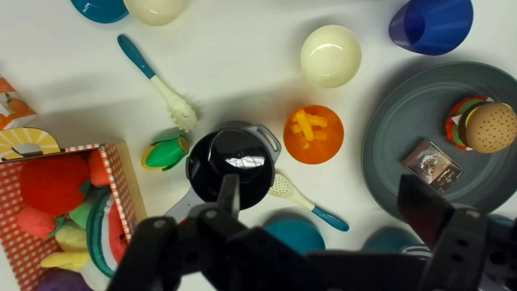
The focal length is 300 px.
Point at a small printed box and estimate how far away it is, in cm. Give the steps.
Position in the image: (434, 166)
Edge pixels: (413, 149), (452, 183)
Size in pixels = sqrt((452 - 413)**2 + (183 - 149)**2) = 52 px
True size ~ 7.9 cm
Depth = focal length * true size / size in pixels = 300 * 7.9 / 52 = 45.6 cm
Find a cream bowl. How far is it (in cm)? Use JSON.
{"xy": [331, 58], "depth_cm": 41.3}
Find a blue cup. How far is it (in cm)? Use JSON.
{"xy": [440, 28], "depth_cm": 35.2}
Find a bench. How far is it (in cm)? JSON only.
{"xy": [242, 52], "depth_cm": 42.6}
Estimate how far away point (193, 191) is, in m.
0.40
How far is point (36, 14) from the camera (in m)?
0.41
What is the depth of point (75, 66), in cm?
43.5
